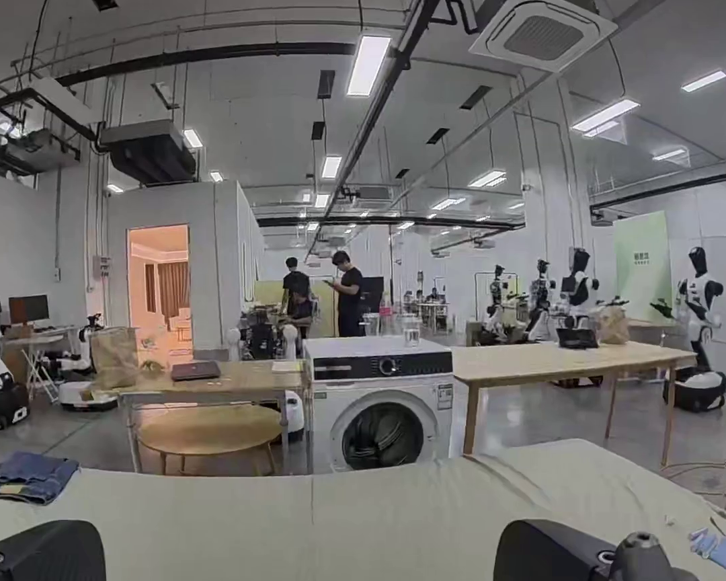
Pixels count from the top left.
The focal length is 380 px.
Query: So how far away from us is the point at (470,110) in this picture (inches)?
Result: 314.6 in
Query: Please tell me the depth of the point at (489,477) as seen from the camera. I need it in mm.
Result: 946 mm
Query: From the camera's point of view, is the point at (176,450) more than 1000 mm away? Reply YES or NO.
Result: YES
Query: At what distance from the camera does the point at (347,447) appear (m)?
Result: 1.473 m
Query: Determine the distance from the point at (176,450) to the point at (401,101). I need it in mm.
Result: 7963 mm
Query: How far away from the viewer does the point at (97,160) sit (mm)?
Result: 5083 mm
